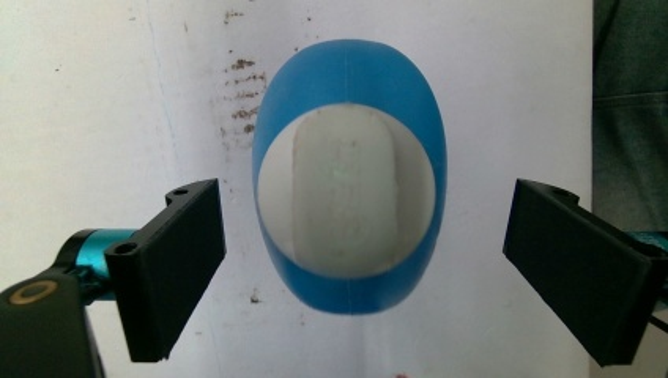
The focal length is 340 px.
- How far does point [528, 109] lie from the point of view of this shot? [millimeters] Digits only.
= 234
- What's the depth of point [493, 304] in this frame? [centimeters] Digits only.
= 26.0
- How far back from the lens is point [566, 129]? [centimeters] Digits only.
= 23.5
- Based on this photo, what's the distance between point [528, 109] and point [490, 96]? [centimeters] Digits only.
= 2.8
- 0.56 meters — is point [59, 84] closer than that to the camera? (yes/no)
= yes
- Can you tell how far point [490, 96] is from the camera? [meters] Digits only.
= 0.234
